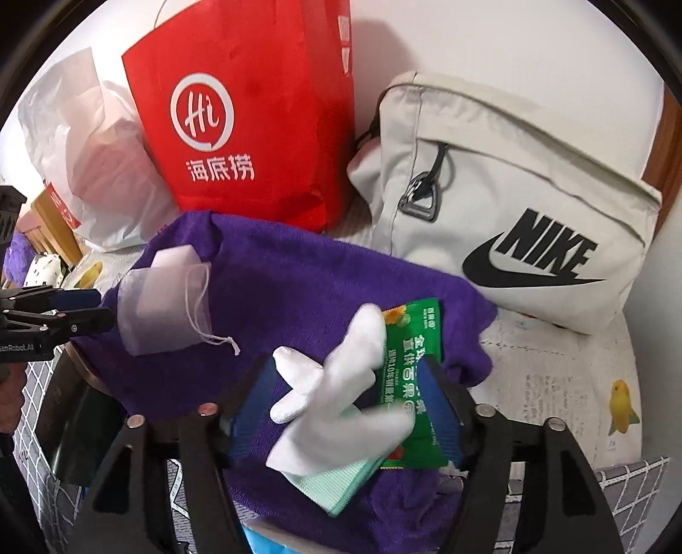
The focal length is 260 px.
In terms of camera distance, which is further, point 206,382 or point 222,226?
point 222,226

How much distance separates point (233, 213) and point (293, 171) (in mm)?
102

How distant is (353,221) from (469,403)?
0.257m

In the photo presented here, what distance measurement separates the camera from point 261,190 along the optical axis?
23.7 centimetres

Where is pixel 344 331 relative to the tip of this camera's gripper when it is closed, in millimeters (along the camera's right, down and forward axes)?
(-3, -3, 82)

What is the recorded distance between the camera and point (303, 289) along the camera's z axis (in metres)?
0.235

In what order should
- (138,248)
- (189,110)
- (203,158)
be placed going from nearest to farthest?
(189,110) → (203,158) → (138,248)

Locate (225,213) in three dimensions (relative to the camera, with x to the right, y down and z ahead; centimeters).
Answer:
(-14.1, -8.9, 27.5)

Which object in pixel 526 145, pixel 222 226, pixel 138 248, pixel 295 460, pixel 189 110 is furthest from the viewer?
pixel 138 248

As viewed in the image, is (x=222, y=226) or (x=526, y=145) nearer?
(x=526, y=145)

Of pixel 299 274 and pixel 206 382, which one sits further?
pixel 299 274

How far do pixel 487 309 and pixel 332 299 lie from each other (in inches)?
5.33

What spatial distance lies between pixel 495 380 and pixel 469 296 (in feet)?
0.240

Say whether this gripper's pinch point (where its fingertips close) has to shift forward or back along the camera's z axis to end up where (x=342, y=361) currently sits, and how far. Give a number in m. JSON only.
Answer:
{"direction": "forward", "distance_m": 0.022}

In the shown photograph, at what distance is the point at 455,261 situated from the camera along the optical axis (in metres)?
0.198

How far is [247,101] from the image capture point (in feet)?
0.535

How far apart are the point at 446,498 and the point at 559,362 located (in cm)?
16.8

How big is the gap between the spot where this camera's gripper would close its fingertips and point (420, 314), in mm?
86

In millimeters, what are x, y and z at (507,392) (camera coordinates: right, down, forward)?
(130, 83, 173)

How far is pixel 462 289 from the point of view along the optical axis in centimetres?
19.2

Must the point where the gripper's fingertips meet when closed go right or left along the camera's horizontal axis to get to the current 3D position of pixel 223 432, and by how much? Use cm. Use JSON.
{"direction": "left", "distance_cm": 3.9}

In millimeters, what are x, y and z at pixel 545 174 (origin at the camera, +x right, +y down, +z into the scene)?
(150, -87, 142)

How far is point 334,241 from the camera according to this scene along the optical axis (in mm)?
229

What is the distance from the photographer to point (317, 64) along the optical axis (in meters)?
0.147

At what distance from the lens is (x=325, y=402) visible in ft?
0.427

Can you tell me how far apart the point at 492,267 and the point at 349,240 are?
6.15 inches

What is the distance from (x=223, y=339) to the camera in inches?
7.82
